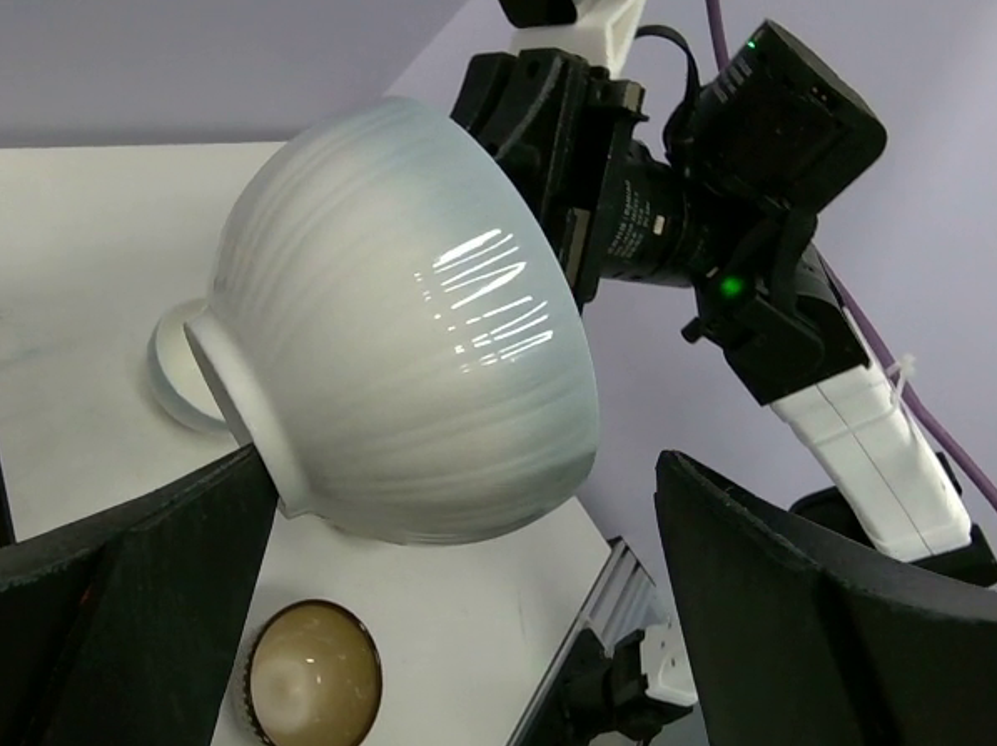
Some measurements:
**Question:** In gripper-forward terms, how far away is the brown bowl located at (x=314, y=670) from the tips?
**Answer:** about 69 millimetres

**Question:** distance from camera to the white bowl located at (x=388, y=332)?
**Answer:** about 123 millimetres

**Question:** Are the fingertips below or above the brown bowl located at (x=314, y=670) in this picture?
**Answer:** above

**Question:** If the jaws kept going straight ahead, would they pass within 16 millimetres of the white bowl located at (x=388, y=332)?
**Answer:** no

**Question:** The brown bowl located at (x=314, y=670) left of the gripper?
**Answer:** yes

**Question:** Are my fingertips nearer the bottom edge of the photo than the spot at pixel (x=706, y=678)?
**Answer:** no

